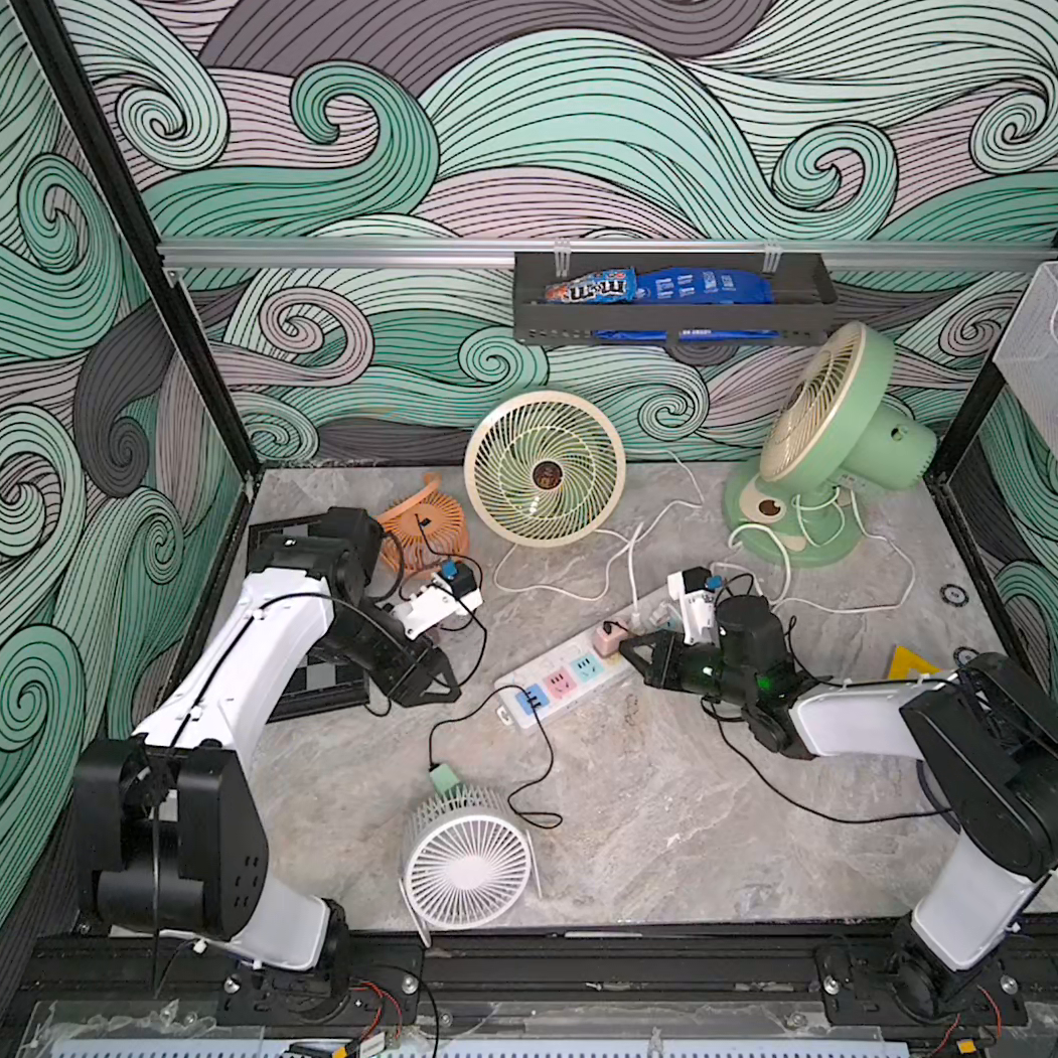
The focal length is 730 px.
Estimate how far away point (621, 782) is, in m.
0.889
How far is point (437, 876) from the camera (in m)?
0.730
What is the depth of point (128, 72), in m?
0.816
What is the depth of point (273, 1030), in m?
0.726
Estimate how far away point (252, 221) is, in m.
0.958
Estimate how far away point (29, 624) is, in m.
0.768
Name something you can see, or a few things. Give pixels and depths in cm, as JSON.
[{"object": "round green cream fan", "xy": [543, 468], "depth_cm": 103.2}, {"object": "white small desk fan", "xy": [469, 866], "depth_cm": 73.4}, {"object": "blue candy packet", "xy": [656, 287], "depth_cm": 94.3}, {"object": "green pedestal desk fan", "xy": [840, 429], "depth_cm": 87.1}]
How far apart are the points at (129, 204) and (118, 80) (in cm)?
13.7
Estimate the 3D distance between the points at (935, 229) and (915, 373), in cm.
24.4
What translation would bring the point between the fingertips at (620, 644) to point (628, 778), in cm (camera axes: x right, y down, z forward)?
0.8, 15.9, -2.7
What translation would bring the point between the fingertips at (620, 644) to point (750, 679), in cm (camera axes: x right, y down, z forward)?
11.7, 0.6, -18.1
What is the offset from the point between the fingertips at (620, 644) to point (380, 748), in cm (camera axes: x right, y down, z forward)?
-30.1, 12.8, -0.8
